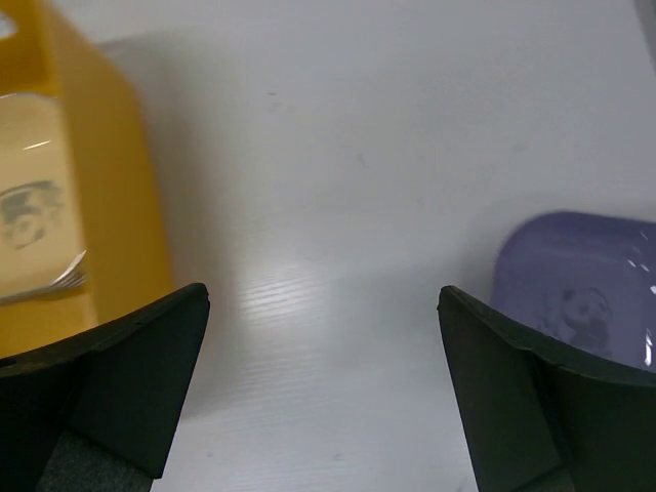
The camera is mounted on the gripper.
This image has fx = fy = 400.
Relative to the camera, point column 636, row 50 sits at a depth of 30.7 centimeters.
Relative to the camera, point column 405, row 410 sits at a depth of 29.8 centimeters.
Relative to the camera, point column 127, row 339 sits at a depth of 9.3 centimeters.
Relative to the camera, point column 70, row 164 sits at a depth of 21.9 centimeters.
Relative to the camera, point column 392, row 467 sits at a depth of 29.5 centimeters.
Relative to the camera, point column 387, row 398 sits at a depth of 30.0 centimeters.
